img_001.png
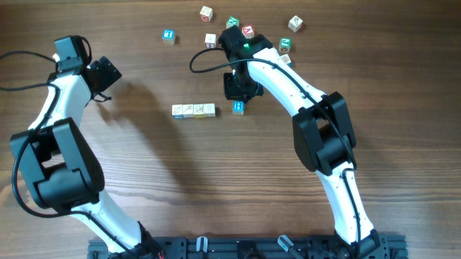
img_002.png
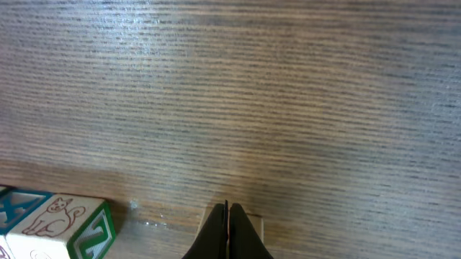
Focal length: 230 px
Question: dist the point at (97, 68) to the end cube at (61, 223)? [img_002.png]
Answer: ~0.075 meters.

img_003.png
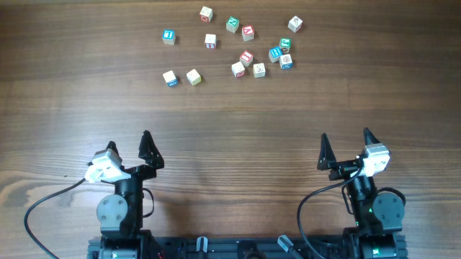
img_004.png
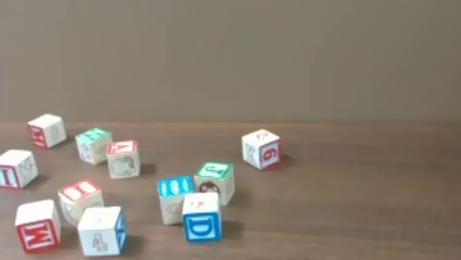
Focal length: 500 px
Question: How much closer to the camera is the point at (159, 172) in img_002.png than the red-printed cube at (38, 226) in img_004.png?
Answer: 0.310 meters.

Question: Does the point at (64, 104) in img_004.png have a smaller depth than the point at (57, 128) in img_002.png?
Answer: No.

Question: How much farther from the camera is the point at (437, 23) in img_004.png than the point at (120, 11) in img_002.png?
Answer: 0.465 meters.

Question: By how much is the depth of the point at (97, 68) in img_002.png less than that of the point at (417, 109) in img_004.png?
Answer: 0.504 meters.

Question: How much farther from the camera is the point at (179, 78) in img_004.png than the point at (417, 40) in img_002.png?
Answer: 0.562 meters.

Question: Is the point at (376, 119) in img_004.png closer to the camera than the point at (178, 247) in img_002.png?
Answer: No.

